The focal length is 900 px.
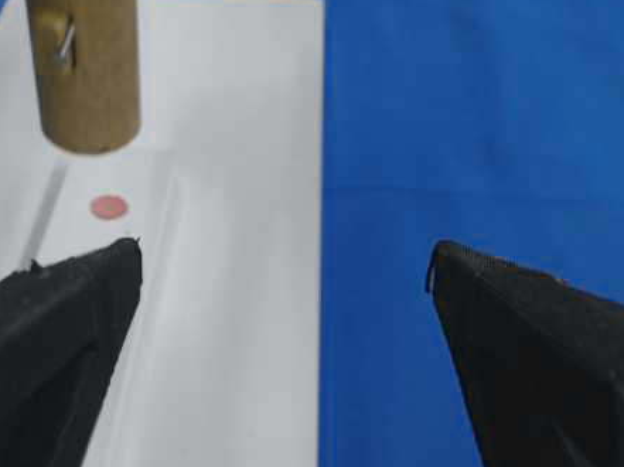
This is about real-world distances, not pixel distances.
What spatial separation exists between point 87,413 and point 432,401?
11.83 inches

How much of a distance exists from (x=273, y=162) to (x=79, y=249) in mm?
136

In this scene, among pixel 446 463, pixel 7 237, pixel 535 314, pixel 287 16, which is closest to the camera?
pixel 535 314

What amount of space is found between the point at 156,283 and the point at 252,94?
0.569 feet

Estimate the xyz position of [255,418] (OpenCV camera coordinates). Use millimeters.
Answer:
(-25, 82, 402)

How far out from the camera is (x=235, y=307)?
0.447 m

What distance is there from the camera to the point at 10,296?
12.4 cm

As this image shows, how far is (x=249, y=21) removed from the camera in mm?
631

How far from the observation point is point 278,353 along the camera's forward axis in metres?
0.429

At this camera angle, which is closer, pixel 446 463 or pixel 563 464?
pixel 563 464

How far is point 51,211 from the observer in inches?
18.98

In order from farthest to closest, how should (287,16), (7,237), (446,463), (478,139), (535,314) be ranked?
(287,16) > (478,139) > (7,237) > (446,463) > (535,314)

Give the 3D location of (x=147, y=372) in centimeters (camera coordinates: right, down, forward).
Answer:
(-7.6, 6.4, 41.3)

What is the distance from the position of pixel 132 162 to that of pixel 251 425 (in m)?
0.170

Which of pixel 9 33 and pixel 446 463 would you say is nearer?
pixel 446 463

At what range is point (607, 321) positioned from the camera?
0.374 feet

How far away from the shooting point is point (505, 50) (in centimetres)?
63.6

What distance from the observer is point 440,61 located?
62.0cm

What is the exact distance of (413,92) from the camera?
593 mm

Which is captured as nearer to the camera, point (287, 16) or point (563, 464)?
point (563, 464)

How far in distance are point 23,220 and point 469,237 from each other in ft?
0.795

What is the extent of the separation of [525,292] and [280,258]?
348mm

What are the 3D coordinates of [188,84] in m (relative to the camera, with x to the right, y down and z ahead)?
(-0.079, -0.096, 0.574)
